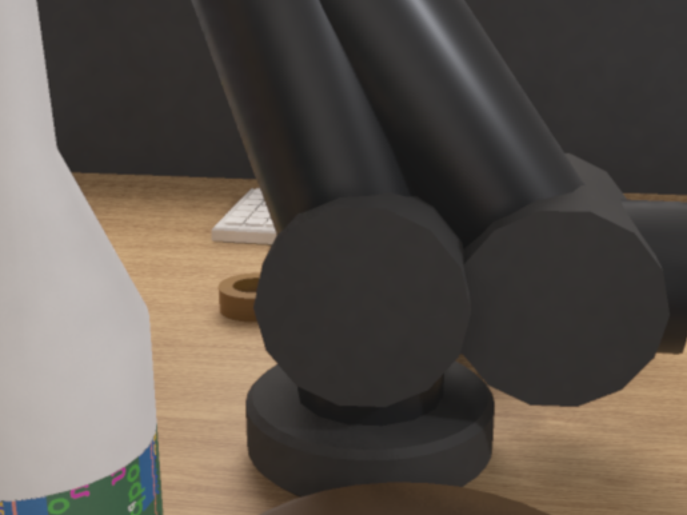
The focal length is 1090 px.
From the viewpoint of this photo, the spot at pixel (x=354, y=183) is 0.536 m away.
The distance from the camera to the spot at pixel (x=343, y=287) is 0.534 m.
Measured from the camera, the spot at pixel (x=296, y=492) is 0.570 m away.
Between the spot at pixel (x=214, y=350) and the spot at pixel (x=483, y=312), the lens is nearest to the spot at pixel (x=483, y=312).
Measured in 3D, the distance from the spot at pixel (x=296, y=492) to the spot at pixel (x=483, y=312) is 0.136 m.
